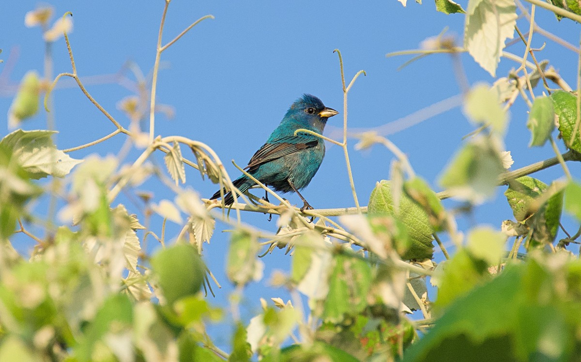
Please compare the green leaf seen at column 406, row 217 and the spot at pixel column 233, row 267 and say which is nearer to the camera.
The spot at pixel column 233, row 267.
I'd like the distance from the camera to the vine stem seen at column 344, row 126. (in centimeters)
68.5 centimeters.
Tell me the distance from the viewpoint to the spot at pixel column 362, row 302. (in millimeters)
588 millimeters.
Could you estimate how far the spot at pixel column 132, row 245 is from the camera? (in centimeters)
69.6 centimeters.
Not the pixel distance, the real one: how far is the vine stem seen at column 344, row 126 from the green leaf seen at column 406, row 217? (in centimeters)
10.2 centimeters.
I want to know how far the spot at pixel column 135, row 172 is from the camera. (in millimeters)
597 millimeters.
